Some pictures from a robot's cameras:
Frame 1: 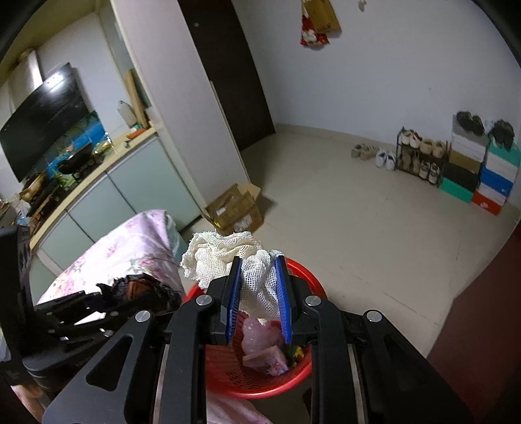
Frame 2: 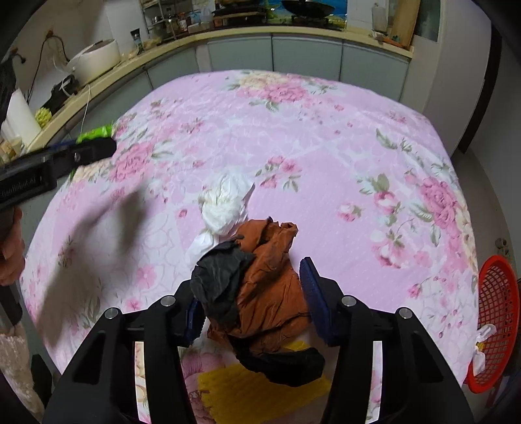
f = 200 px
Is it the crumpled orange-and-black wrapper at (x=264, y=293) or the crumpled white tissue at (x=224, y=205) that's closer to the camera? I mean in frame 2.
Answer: the crumpled orange-and-black wrapper
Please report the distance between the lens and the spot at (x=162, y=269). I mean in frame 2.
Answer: 156 mm
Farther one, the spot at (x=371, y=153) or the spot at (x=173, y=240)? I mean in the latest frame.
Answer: the spot at (x=371, y=153)
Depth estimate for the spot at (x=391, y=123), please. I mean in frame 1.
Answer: 1253 mm
